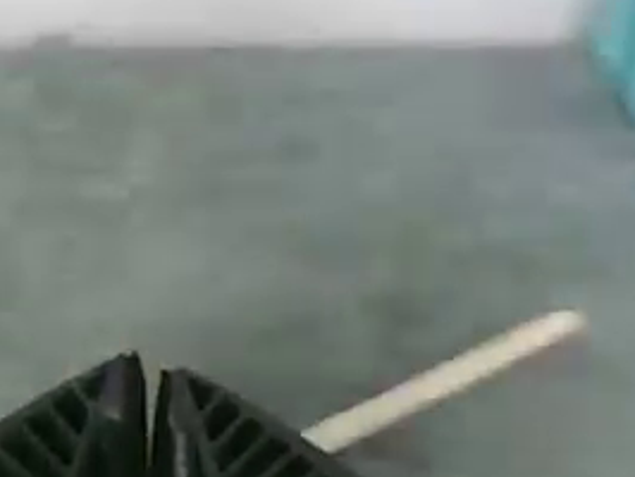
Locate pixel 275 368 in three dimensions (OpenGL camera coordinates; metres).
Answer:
(-0.008, -0.025, -0.210)

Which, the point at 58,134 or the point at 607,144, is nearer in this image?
the point at 58,134

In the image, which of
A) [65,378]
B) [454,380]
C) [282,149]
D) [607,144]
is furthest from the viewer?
[607,144]

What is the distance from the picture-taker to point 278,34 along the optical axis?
0.260 m

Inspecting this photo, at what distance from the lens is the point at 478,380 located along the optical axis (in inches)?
8.65

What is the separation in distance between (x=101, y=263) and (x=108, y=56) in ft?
0.184

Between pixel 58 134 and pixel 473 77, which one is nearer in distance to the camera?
pixel 58 134

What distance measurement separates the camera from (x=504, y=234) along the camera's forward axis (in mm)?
241

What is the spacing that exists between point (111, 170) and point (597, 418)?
0.111 m

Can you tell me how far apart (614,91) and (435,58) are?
0.151 feet

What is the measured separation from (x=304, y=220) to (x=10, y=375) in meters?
0.070

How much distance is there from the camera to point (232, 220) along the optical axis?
0.226 meters

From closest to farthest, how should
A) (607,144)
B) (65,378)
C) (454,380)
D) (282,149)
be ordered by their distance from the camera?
(65,378)
(454,380)
(282,149)
(607,144)

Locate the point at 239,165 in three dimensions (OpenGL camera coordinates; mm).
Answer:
(-17, 16, -234)

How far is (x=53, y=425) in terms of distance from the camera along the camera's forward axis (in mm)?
111

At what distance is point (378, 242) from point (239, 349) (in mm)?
41

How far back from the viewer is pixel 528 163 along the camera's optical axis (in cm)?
25.5

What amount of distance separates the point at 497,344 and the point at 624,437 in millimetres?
29

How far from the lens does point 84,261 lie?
0.693 feet

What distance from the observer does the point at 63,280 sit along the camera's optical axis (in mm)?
208

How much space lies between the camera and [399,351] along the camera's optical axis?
21.9 centimetres

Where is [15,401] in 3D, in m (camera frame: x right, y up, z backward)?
(-0.054, -0.029, -0.192)

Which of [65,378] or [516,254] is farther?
[516,254]
